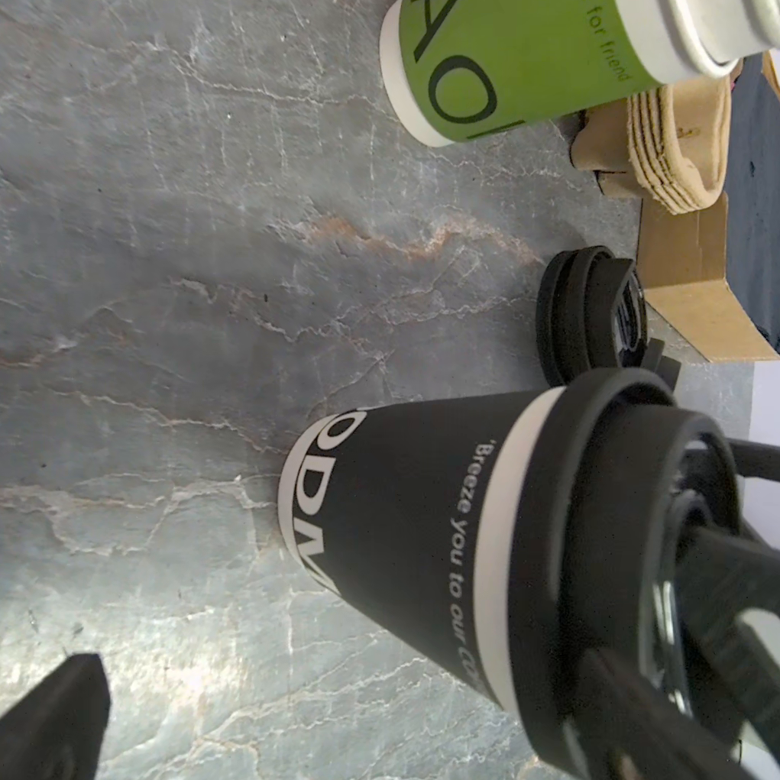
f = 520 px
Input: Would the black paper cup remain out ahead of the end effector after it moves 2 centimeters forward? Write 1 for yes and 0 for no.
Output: 1
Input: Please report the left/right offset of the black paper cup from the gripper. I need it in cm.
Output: 2.3 centimeters right
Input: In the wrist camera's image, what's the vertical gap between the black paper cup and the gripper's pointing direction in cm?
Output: 1.4 centimeters up
